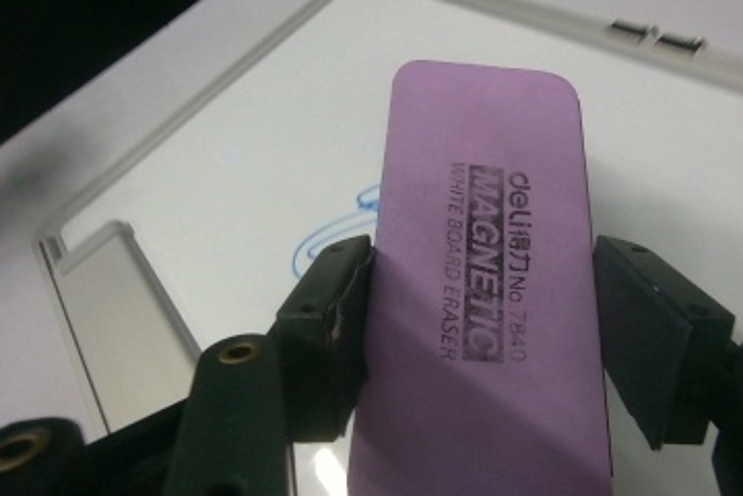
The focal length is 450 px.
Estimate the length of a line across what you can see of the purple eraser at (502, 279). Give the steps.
Physical size ≈ 4.5 cm
Edges: (374, 279), (593, 279)
Size in pixels = 593 - 374 = 219 px
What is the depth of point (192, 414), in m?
0.054
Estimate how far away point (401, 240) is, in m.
0.095
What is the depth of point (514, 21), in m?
0.246
